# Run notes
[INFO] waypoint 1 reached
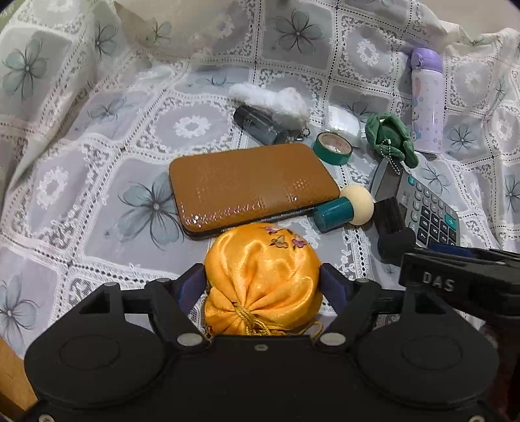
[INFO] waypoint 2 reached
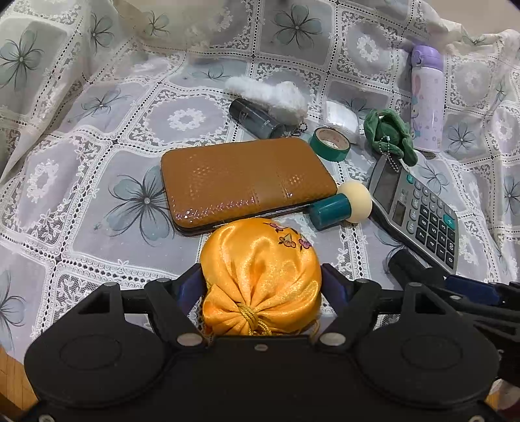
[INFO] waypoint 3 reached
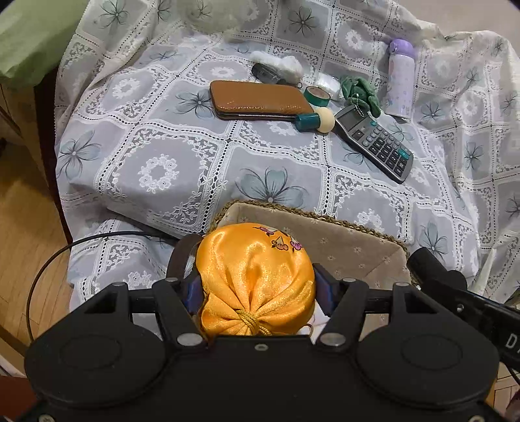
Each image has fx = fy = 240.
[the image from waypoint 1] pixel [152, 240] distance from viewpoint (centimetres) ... 16.6
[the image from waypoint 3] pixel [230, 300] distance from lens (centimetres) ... 10.5
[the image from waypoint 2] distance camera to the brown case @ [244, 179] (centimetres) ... 19.0
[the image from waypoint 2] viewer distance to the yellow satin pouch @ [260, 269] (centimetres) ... 11.5
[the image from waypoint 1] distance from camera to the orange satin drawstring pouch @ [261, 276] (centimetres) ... 11.3
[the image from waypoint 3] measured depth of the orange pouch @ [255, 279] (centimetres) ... 11.3
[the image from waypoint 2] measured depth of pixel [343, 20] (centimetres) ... 26.1
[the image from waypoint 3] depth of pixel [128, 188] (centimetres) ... 21.4
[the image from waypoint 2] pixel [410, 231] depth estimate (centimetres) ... 20.3
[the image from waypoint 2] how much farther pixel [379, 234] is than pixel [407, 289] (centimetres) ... 12.7
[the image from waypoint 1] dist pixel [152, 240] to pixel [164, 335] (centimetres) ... 12.0
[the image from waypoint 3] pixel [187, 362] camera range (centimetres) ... 4.9
